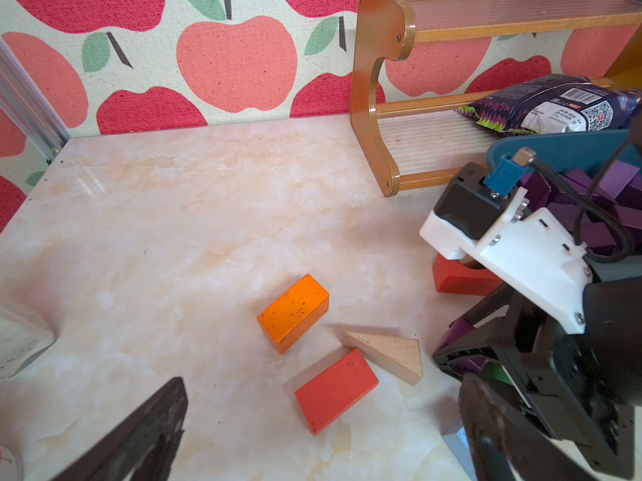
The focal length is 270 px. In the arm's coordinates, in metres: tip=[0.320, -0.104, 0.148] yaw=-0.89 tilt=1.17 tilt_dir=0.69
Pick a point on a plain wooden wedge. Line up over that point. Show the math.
Plain wooden wedge: pixel (387, 354)
Spot straight below the gripper: (320, 431)
Gap right in the image ~ 0.051 m
Gap up in the image ~ 0.045 m
Image right, in the arm's axes = (cos(yaw), sin(yaw)) = (cos(-0.89), sin(-0.89)) = (0.629, -0.777)
Image up, in the arm's axes = (-sin(yaw), cos(yaw)) = (0.777, 0.629)
Move = gap right * image right + gap up * image up = 0.051 * (0.629, -0.777) + 0.045 * (0.777, 0.629) = (0.067, -0.011) m
Goal = tip + move = (0.320, -0.104) + (0.067, -0.011) = (0.387, -0.115) m
Length of the move = sqrt(0.067**2 + (-0.011)**2) = 0.068 m
Lined up before moving (within 0.02 m)? 0.068 >= 0.02, so no
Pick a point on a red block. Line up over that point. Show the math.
Red block: pixel (335, 389)
Spot straight below the gripper: (320, 431)
Gap right in the image ~ 0.011 m
Gap up in the image ~ 0.025 m
Image right, in the arm's axes = (cos(yaw), sin(yaw)) = (cos(-0.89), sin(-0.89)) = (0.629, -0.777)
Image up, in the arm's axes = (-sin(yaw), cos(yaw)) = (0.777, 0.629)
Move = gap right * image right + gap up * image up = 0.011 * (0.629, -0.777) + 0.025 * (0.777, 0.629) = (0.026, 0.007) m
Goal = tip + move = (0.320, -0.104) + (0.026, 0.007) = (0.346, -0.097) m
Length of the move = sqrt(0.026**2 + 0.007**2) = 0.027 m
Lined up before moving (within 0.02 m)? 0.027 >= 0.02, so no
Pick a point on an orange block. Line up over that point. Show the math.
Orange block: pixel (293, 312)
Spot straight below the gripper: (320, 431)
Gap right in the image ~ -0.023 m
Gap up in the image ~ 0.077 m
Image right, in the arm's axes = (cos(yaw), sin(yaw)) = (cos(-0.89), sin(-0.89)) = (0.629, -0.777)
Image up, in the arm's axes = (-sin(yaw), cos(yaw)) = (0.777, 0.629)
Move = gap right * image right + gap up * image up = -0.023 * (0.629, -0.777) + 0.077 * (0.777, 0.629) = (0.045, 0.066) m
Goal = tip + move = (0.320, -0.104) + (0.045, 0.066) = (0.365, -0.038) m
Length of the move = sqrt(0.045**2 + 0.066**2) = 0.080 m
Lined up before moving (within 0.02 m)? 0.080 >= 0.02, so no
